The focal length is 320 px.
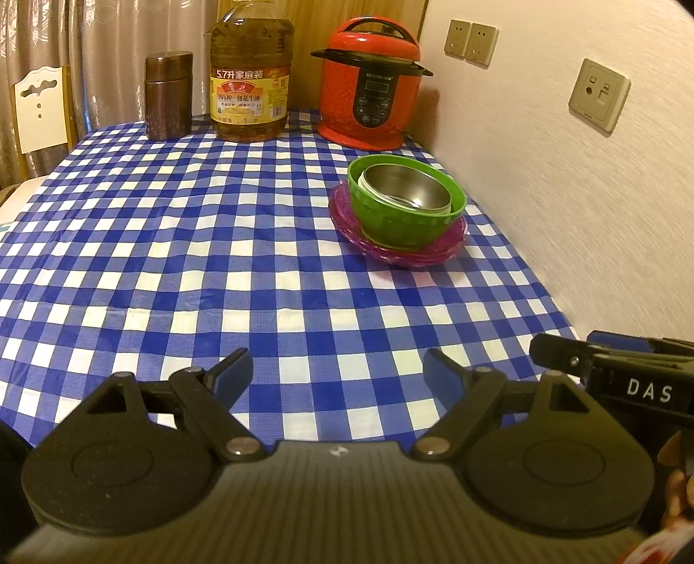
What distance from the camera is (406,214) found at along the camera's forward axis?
33.0 cm

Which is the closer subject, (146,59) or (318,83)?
(146,59)

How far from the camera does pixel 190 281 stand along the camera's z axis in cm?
33.8

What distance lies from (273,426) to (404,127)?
2.153 feet

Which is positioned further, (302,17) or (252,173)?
(302,17)

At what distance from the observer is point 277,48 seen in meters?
0.51

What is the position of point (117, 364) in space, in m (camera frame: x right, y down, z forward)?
(-0.211, 0.086, 0.247)

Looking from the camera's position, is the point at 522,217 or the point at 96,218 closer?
the point at 96,218

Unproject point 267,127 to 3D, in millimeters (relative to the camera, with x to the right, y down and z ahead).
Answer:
(-147, -306, 617)

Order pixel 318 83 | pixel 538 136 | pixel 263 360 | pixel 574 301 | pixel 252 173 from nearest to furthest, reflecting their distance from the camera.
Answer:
1. pixel 263 360
2. pixel 574 301
3. pixel 538 136
4. pixel 252 173
5. pixel 318 83

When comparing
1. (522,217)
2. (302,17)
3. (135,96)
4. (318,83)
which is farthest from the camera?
(135,96)

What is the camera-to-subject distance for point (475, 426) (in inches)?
2.58

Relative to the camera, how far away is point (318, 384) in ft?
0.90

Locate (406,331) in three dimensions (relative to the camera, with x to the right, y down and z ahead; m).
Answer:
(0.072, 0.061, 0.333)

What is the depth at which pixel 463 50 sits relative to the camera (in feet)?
1.74

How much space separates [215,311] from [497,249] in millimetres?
420

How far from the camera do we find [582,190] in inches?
13.60

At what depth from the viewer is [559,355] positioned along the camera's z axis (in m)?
0.14

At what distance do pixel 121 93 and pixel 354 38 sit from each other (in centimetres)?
143.0

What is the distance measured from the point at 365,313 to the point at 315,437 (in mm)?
147

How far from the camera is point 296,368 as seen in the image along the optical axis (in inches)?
11.16

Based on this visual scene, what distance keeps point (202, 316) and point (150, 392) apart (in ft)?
0.79

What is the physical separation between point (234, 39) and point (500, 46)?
0.49 meters
